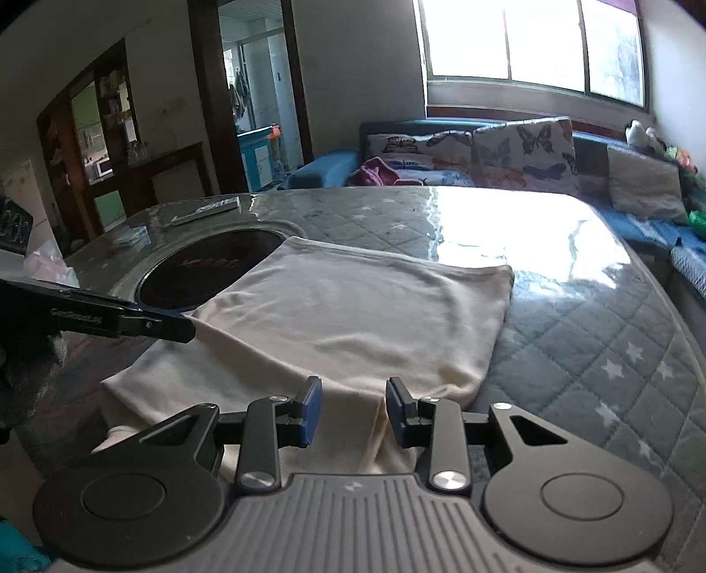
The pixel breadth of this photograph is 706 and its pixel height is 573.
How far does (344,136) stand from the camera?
2.019 m

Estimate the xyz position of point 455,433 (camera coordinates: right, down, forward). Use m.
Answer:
(0.025, 0.032, 0.075)

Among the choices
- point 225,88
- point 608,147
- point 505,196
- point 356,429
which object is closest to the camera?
point 356,429

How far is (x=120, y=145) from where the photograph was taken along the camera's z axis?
257.8cm

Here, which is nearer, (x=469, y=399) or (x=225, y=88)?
(x=469, y=399)

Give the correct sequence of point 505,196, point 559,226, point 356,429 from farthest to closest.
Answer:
point 505,196 → point 559,226 → point 356,429

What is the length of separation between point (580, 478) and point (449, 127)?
2.078 m

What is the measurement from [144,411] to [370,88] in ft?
7.228

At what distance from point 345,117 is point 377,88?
297 millimetres

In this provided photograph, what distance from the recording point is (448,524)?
1.78 inches

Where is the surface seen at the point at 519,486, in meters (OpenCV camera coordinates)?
(0.032, 0.035, 0.050)

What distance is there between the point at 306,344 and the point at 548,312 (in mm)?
221

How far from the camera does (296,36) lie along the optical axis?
165.1 cm

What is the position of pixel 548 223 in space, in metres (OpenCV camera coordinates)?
(0.303, -0.128, 0.436)

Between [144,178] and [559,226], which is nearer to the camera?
[559,226]

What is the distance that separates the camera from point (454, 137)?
5.420 ft

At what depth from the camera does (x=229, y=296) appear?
329 millimetres

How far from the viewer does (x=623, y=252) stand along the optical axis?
0.346 m

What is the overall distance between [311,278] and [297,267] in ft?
0.109

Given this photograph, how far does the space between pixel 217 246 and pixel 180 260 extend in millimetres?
66

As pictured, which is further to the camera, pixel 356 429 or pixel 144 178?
pixel 144 178

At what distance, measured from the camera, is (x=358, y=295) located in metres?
0.317

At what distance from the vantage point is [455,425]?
0.261ft
